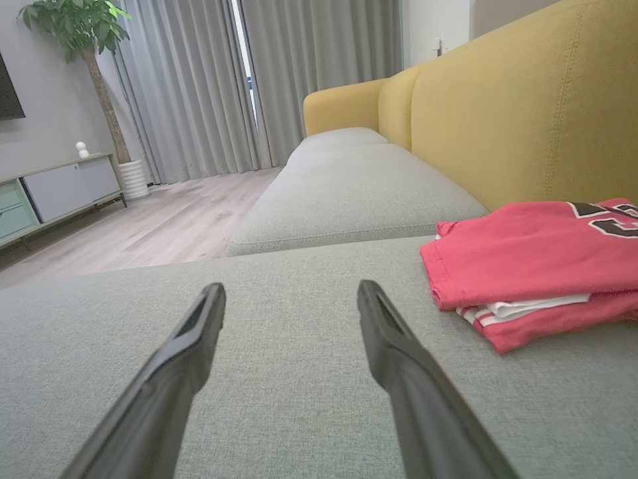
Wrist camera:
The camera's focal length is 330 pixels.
**Does the camera see the spot at (x=198, y=219) at a greater distance than the spot at (x=28, y=392)? Return a boolean.**
true

**I need to know: is the spot at (x=589, y=68) nearer the camera than the spot at (x=430, y=146) is? Return a boolean.**
true

**quick q: the spot at (x=225, y=348) farther from cam than the spot at (x=67, y=263)? Return a boolean.**
false

**How far apart are the spot at (x=7, y=131) and the spot at (x=198, y=219) in real space, point to point, in m?**
~1.56m

